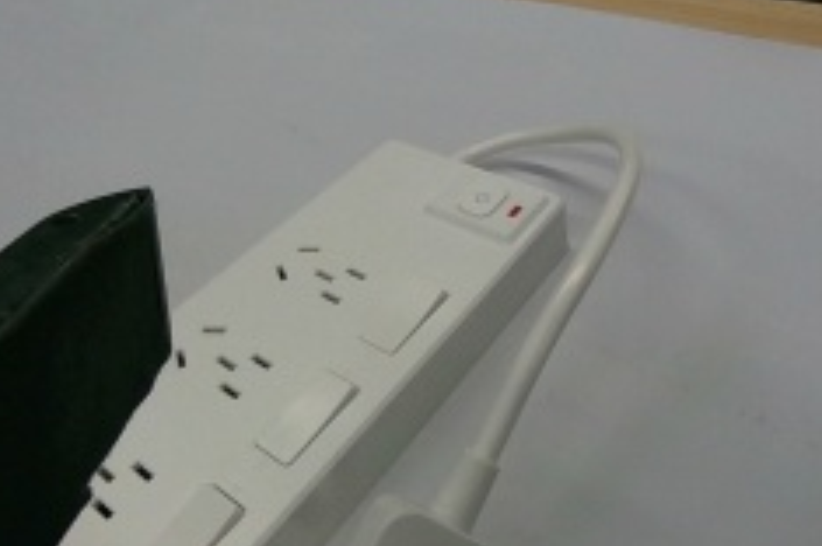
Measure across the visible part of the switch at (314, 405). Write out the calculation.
True size ≈ 2.7 cm
Opposite edges: (271, 454), (339, 379)
Size in pixels = sqrt((339 - 271)^2 + (454 - 379)^2) = 101 px
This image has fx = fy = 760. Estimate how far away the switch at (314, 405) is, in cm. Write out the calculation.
Depth = focal length * true size / size in pixels = 760 * 2.7 / 101 = 20.3 cm
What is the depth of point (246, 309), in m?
0.247
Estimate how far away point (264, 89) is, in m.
0.417
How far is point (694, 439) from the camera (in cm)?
22.0
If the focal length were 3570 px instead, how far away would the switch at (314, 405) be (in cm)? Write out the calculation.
Depth = focal length * true size / size in pixels = 3570 * 2.7 / 101 = 95.4 cm
